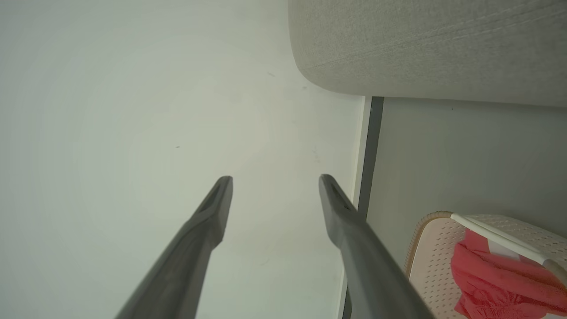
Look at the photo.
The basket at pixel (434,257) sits 0.446 m from the camera.
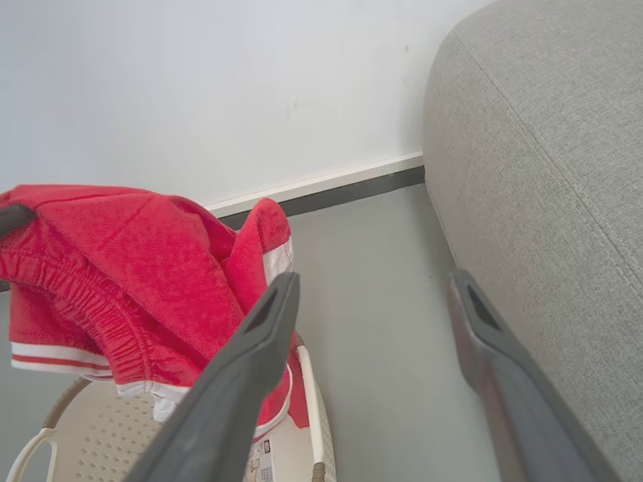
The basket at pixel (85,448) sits 0.452 m from the camera.
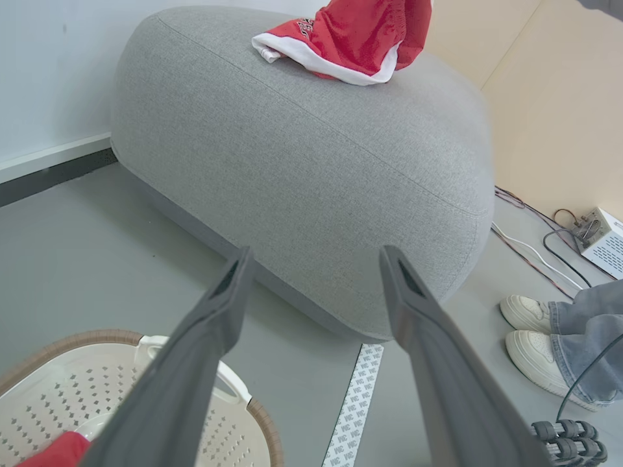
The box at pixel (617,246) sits 1.164 m from the camera.
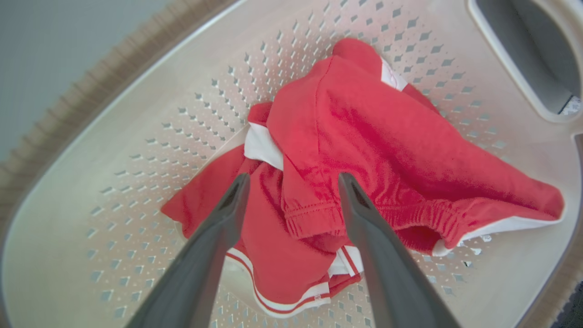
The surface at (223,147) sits 0.217 m from the camera.
